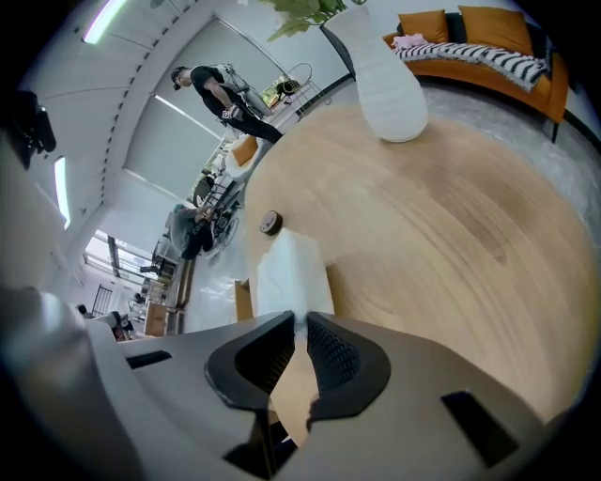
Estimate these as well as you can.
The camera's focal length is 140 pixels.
Q: What's the z-distance of pixel (240, 304) from the camera in inches?
A: 14.8 inches
Q: Is pixel (193, 162) at a shallower depth than pixel (302, 114)?
A: No
Q: which is deeper pixel (247, 181) or pixel (264, 183)
A: Pixel (247, 181)
Q: Give the depth of pixel (360, 255) relative to the camera. [inches]
A: 6.4 inches
